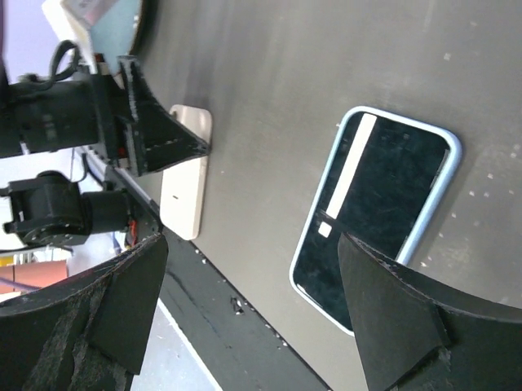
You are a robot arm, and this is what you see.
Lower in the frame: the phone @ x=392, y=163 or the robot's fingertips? the robot's fingertips
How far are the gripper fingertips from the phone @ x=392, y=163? about 10.7 centimeters
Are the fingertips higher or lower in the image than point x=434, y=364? higher
